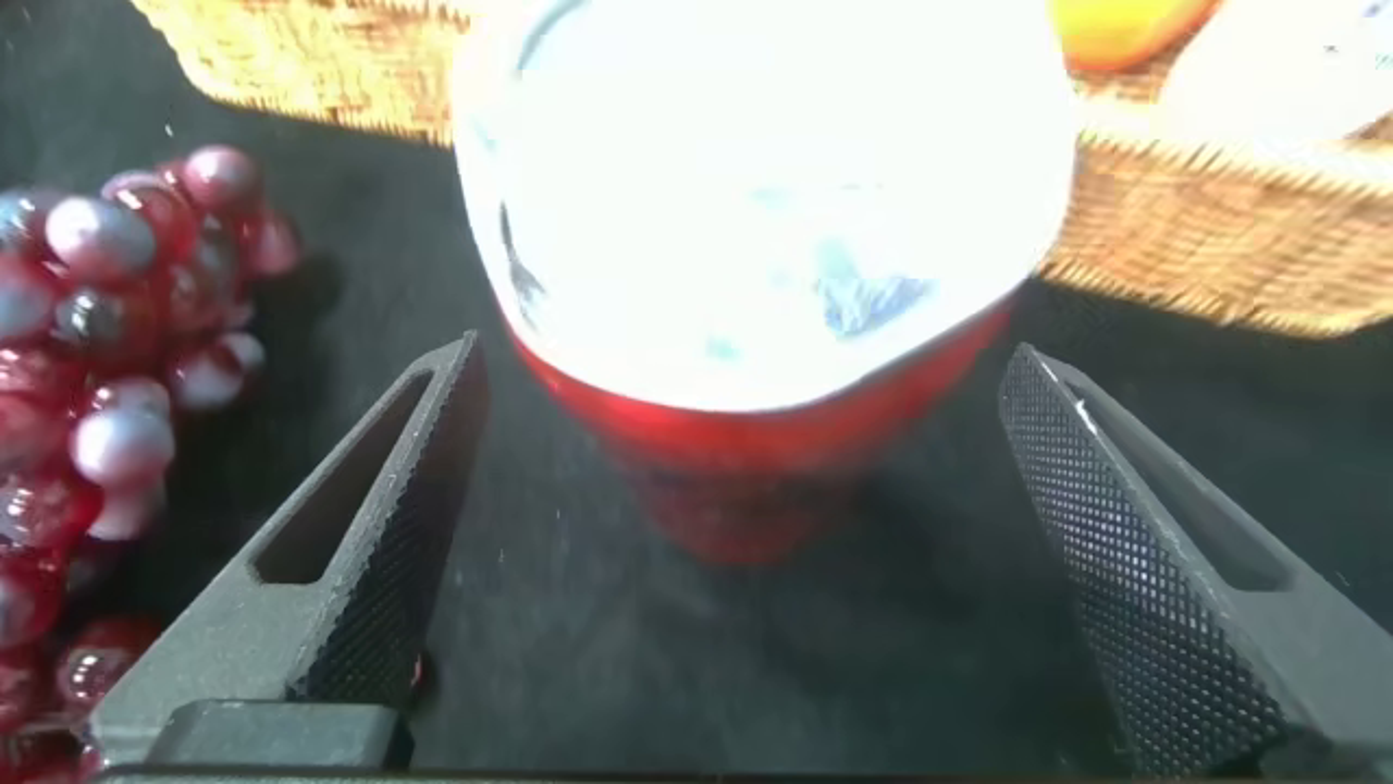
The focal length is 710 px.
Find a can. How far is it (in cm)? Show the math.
Position in the image: (762, 284)
Edge pixels: (490, 282), (1019, 282)
Span in the image = 1019 − 490 = 529 px
Physical span ≈ 4.3 cm
Distance = focal length × physical span / span in the image = 710 × 4.3 / 529 = 5.8 cm
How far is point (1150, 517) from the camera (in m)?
0.083
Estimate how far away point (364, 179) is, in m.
0.231
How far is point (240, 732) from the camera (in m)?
0.061
